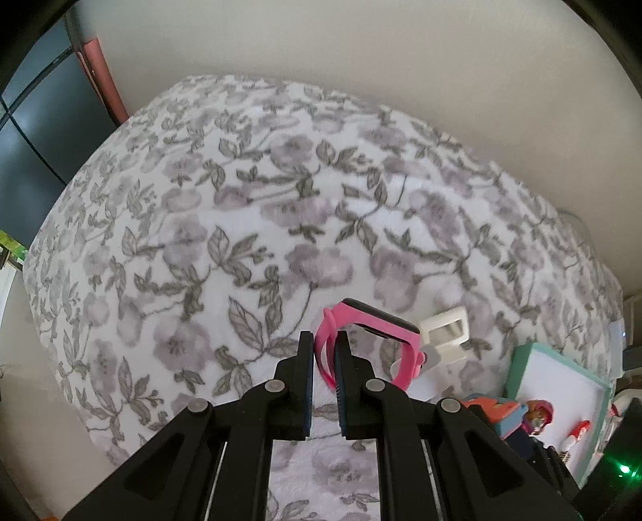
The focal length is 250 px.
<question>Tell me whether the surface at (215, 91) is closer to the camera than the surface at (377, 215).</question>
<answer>no</answer>
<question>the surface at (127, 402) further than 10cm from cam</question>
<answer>yes</answer>
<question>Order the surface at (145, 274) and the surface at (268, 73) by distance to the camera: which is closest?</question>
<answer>the surface at (145, 274)</answer>
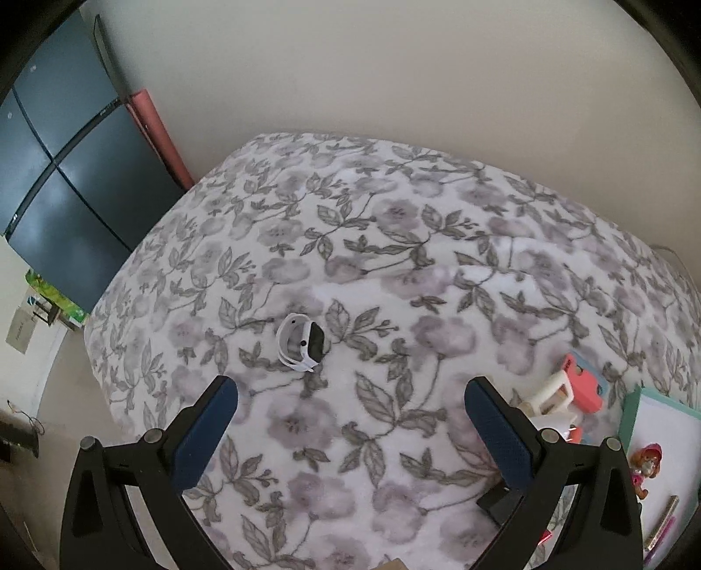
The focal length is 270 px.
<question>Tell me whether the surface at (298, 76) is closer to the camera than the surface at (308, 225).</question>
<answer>no</answer>
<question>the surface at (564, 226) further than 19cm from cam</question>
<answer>yes</answer>
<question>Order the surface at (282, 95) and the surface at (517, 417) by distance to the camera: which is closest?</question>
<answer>the surface at (517, 417)</answer>
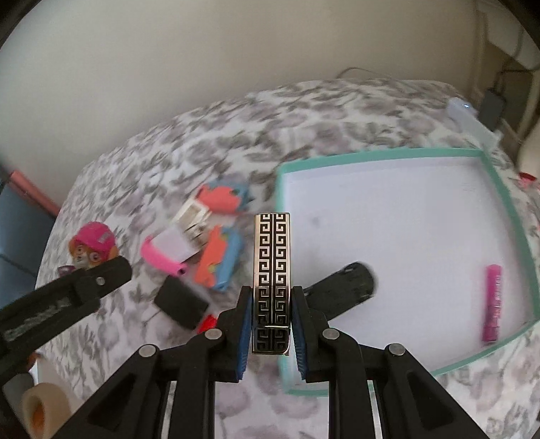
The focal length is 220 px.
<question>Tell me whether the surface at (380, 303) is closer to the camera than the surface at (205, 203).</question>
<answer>yes</answer>
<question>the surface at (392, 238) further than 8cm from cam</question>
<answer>yes</answer>
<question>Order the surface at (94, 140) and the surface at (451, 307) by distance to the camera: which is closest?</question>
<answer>the surface at (451, 307)</answer>
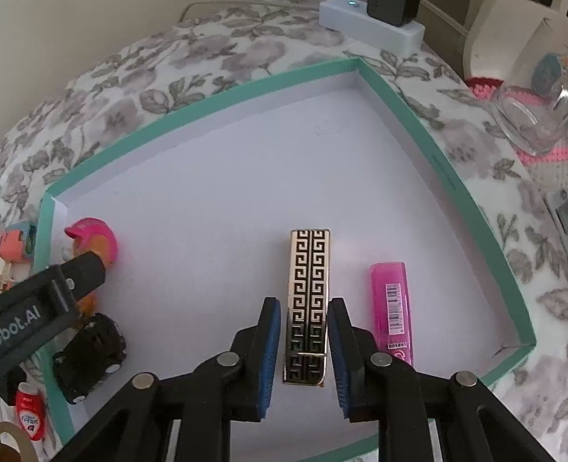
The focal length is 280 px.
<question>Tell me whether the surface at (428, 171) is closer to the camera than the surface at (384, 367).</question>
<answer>no</answer>
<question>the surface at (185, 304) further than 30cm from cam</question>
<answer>no</answer>
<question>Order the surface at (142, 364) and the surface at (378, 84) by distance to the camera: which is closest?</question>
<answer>the surface at (142, 364)</answer>
